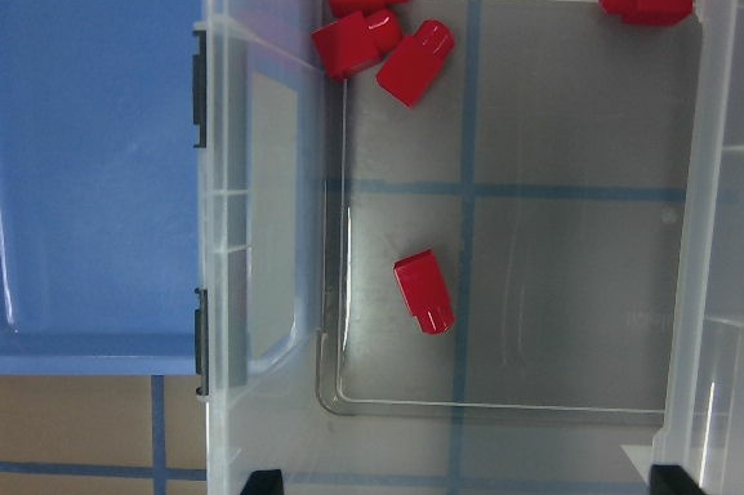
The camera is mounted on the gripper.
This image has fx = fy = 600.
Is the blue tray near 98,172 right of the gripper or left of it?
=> Left
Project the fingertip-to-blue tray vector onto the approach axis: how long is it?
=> Approx. 0.293 m
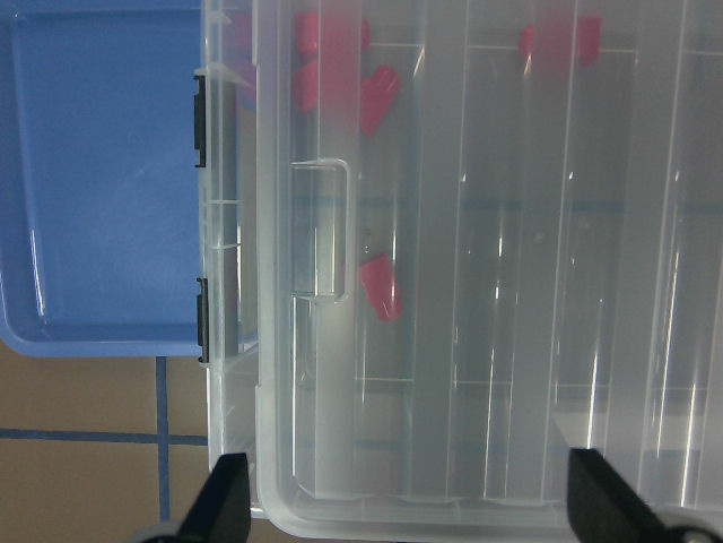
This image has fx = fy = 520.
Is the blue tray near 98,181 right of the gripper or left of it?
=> Left
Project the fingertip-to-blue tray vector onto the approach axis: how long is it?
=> Approx. 0.326 m
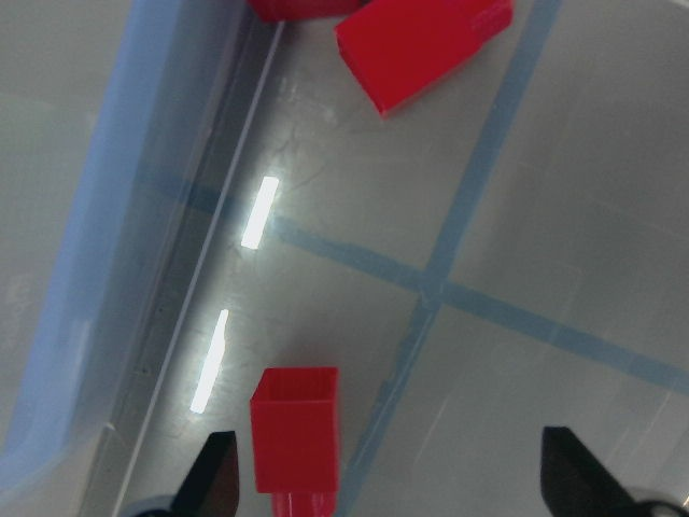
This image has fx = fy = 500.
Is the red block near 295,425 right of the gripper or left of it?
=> Left
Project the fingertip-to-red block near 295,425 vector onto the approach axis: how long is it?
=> Approx. 0.016 m
